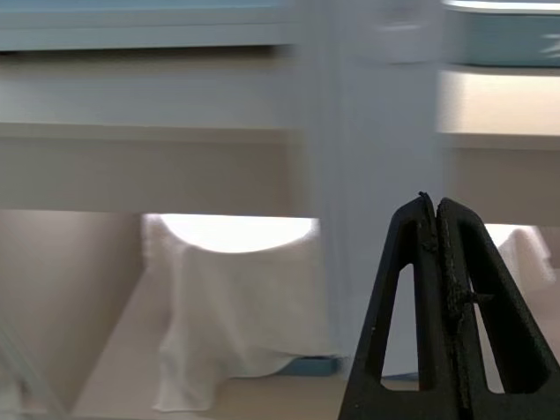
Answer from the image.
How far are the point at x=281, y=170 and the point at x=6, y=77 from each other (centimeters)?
~28.6 centimeters
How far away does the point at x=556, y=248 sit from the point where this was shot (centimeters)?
~96.5 centimeters
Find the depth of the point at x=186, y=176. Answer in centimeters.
~53.9 centimeters
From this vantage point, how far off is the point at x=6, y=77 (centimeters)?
~60.6 centimeters
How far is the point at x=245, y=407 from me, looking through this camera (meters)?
~0.850 meters
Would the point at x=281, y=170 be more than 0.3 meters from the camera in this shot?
yes
